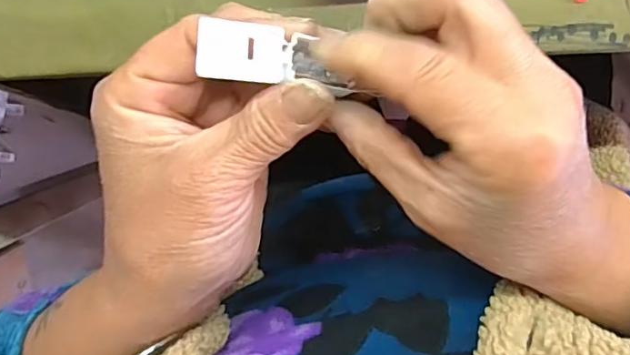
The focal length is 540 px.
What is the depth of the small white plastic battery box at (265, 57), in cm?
18.9
